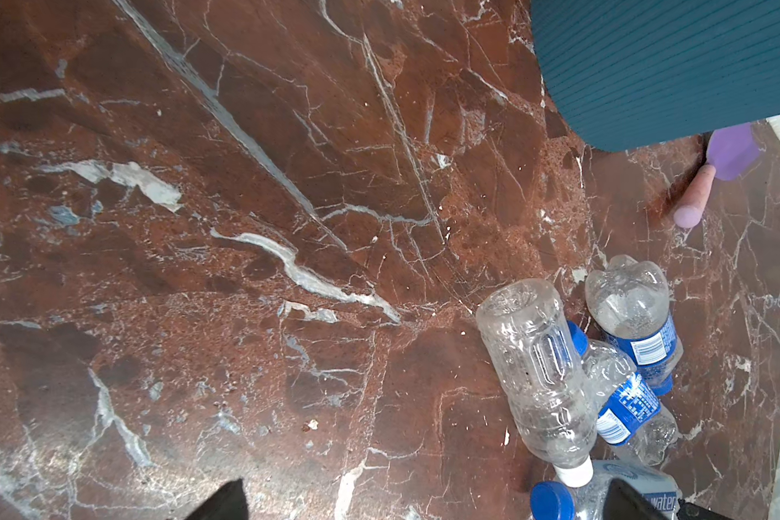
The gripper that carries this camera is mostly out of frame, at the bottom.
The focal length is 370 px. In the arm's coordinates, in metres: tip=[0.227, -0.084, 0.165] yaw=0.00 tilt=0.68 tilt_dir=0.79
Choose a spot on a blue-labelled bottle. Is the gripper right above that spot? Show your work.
Blue-labelled bottle: pixel (627, 291)
Where the gripper would land: (293, 380)
Offset right in the image ≈ 0.249 m
Offset up in the image ≈ 0.050 m
Image right, in the arm's axes = (cos(yaw), sin(yaw)) = (cos(0.00), sin(0.00)) = (1.000, 0.000)
Image up, in the arm's axes = (-sin(yaw), cos(yaw)) = (0.000, 1.000)
Move = offset right × image right + offset up × image up = 0.249 × (1.000, 0.000) + 0.050 × (0.000, 1.000) = (0.249, 0.050) m
New position = tip + move = (0.227, -0.084) + (0.249, 0.050) = (0.476, -0.034) m
Length of the move = √(0.249² + 0.050²) = 0.254 m
Lined up (within 0.02 m)? 0.254 ≥ 0.02, so no
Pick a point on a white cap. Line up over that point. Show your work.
White cap: pixel (575, 478)
Where the gripper would land: (293, 380)
Offset right in the image ≈ 0.209 m
Offset up in the image ≈ -0.090 m
Image right, in the arm's axes = (cos(yaw), sin(yaw)) = (cos(0.00), sin(0.00)) = (1.000, 0.000)
Image up, in the arm's axes = (-sin(yaw), cos(yaw)) = (0.000, 1.000)
Move = offset right × image right + offset up × image up = 0.209 × (1.000, 0.000) + (-0.090) × (0.000, 1.000) = (0.209, -0.090) m
New position = tip + move = (0.227, -0.084) + (0.209, -0.090) = (0.436, -0.174) m
Length of the move = √(0.209² + (-0.090)²) = 0.228 m
Lined up before moving (within 0.02 m)? 0.228 ≥ 0.02, so no
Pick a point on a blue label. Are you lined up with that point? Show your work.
Blue label: pixel (634, 404)
Where the gripper would land: (293, 380)
Offset right in the image ≈ 0.278 m
Offset up in the image ≈ -0.043 m
Image right, in the arm's axes = (cos(yaw), sin(yaw)) = (cos(0.00), sin(0.00)) = (1.000, 0.000)
Image up, in the arm's axes = (-sin(yaw), cos(yaw)) = (0.000, 1.000)
Move = offset right × image right + offset up × image up = 0.278 × (1.000, 0.000) + (-0.043) × (0.000, 1.000) = (0.278, -0.043) m
New position = tip + move = (0.227, -0.084) + (0.278, -0.043) = (0.505, -0.127) m
Length of the move = √(0.278² + (-0.043)²) = 0.281 m
Lined up (within 0.02 m)? 0.281 ≥ 0.02, so no
